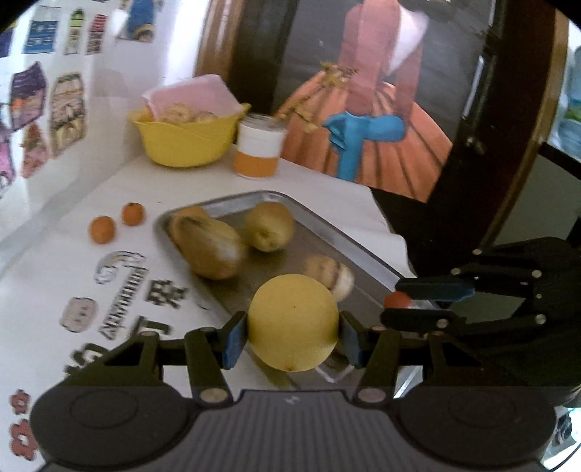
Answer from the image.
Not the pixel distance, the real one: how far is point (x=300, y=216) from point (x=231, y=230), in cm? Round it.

16 cm

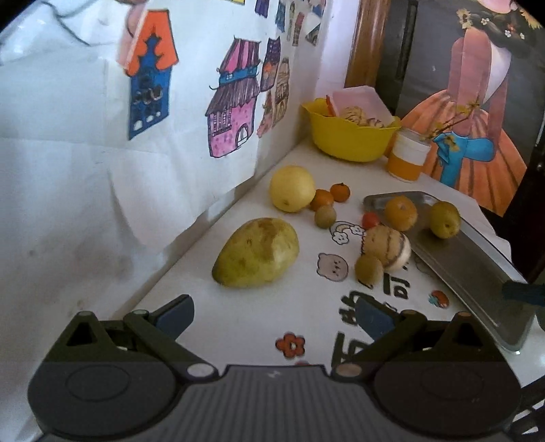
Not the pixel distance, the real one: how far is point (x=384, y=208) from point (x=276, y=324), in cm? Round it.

26 cm

